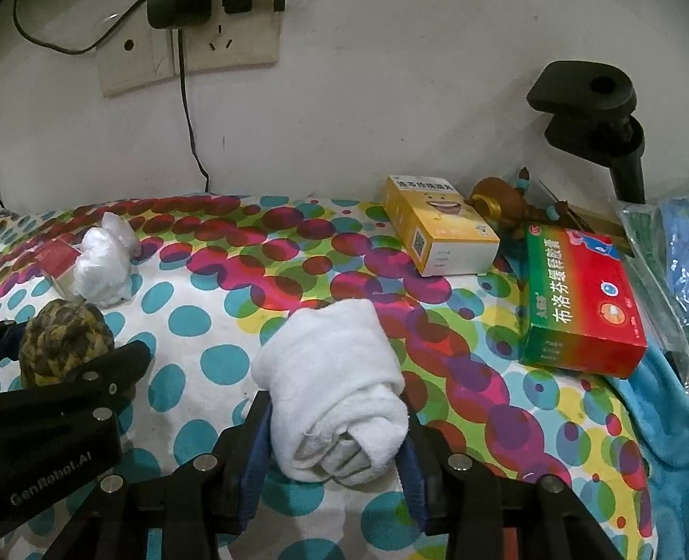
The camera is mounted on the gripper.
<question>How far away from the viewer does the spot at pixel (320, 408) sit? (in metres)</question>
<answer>0.085 m</answer>
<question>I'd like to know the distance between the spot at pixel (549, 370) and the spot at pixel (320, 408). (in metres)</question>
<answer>0.238 m</answer>
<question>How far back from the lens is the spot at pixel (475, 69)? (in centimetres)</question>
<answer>28.8 cm</answer>
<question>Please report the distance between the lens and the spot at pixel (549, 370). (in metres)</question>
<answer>0.232 m</answer>
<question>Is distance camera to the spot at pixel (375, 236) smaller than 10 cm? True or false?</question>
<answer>False</answer>
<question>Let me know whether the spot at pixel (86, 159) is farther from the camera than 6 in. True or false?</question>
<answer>True</answer>
